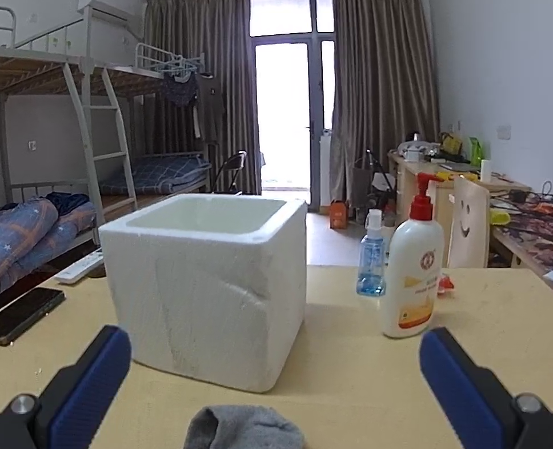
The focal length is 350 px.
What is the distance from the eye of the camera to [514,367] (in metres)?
0.310

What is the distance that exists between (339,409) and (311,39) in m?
3.943

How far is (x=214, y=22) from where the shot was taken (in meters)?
3.470

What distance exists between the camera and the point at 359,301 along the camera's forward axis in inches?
19.61

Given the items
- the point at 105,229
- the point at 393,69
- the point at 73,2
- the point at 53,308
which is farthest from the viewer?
the point at 393,69

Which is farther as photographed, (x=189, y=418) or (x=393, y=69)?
(x=393, y=69)

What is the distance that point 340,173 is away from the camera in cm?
363.8

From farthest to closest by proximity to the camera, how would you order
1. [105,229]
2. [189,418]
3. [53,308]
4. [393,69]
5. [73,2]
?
[393,69], [73,2], [53,308], [105,229], [189,418]

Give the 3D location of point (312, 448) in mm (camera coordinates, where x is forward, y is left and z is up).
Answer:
(247, -30, -186)

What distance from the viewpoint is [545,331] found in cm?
36.0

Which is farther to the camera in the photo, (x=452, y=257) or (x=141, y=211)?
(x=452, y=257)

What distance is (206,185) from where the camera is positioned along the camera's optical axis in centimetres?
380.0

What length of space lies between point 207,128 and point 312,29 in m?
1.625

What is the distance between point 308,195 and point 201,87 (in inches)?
66.34

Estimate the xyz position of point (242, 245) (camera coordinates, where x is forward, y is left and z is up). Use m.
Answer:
(0.273, 0.027, -0.016)

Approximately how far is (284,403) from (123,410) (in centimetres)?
15.9

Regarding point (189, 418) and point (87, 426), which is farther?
point (189, 418)

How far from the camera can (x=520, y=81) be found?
1462 mm

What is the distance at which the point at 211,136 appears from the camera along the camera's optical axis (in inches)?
142.74

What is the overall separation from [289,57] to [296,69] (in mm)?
160

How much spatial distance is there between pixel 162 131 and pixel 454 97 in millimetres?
3184

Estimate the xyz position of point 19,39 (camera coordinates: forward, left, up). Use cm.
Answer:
(198.6, 209.8, 152.4)

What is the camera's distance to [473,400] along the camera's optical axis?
0.235 feet
